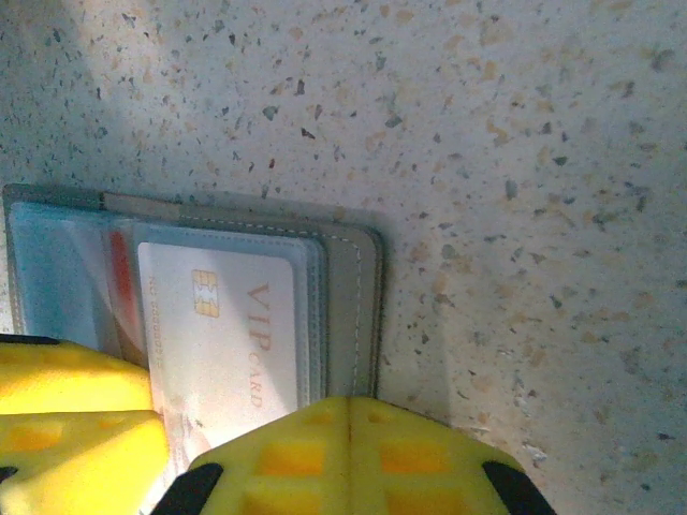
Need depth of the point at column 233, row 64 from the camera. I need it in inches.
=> 4.0in
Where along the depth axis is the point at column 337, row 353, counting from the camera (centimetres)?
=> 9.3cm
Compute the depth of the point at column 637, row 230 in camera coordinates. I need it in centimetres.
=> 6.5cm
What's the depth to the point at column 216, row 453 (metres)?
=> 0.066m
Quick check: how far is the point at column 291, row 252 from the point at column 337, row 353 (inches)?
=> 1.0in
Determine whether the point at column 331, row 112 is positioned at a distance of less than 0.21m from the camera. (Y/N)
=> Y
